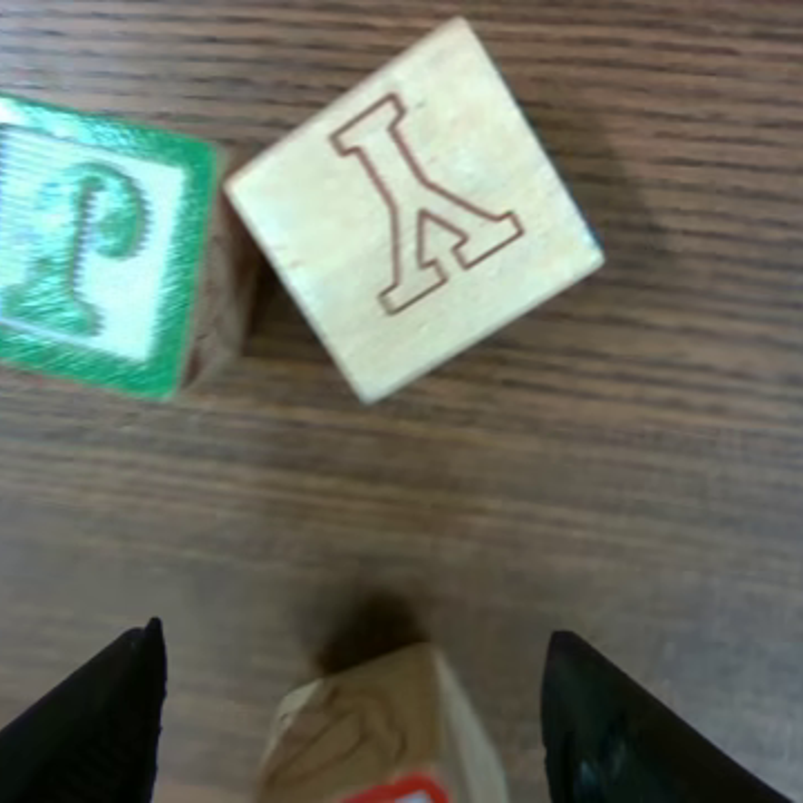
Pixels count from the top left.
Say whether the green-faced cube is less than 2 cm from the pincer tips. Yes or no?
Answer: No
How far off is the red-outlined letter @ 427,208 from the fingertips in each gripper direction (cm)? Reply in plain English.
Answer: Relative to the jaws and in their own frame, the red-outlined letter @ 427,208 is 0.8 cm right, 5.8 cm up and 0.6 cm forward.
